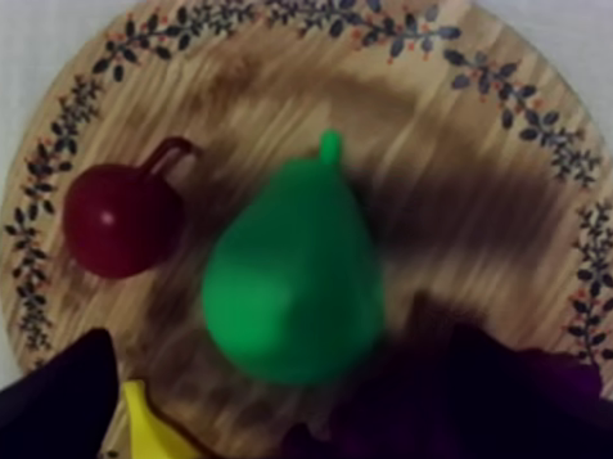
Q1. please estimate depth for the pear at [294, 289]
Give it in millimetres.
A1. 163 mm.

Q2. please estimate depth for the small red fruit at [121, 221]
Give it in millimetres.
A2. 190 mm.

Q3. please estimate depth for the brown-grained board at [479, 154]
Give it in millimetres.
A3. 191 mm.

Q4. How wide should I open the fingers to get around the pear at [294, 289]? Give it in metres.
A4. 0.066 m.

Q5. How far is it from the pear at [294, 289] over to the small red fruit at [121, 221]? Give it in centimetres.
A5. 7.6 cm.

